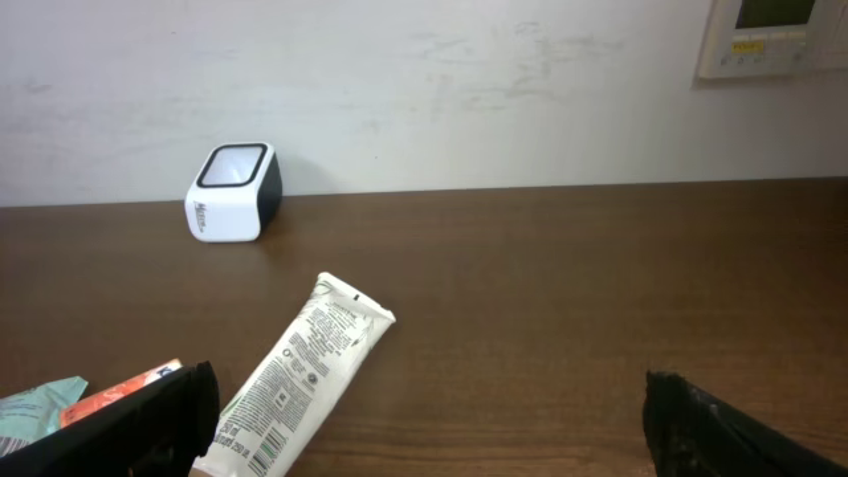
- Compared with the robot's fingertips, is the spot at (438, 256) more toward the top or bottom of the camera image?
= Top.
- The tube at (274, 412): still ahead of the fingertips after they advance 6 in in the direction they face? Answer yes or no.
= No.
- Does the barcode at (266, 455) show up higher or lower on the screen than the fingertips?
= Lower.
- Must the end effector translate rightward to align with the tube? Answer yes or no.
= No.
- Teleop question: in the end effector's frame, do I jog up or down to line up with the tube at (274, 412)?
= down
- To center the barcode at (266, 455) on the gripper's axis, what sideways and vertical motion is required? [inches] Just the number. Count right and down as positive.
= [-3.4, 5.4]
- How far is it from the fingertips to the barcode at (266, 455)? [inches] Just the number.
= 7.4
